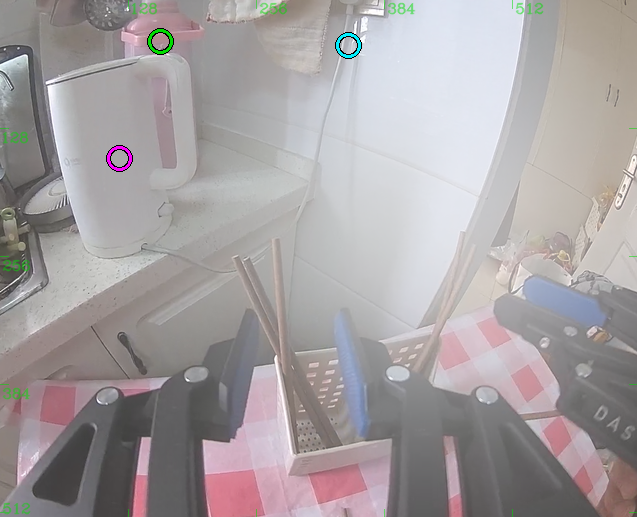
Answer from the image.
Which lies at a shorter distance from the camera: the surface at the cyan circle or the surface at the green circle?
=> surface at the green circle
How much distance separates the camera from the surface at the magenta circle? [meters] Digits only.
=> 0.28
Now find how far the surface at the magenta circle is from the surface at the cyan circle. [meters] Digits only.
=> 0.37
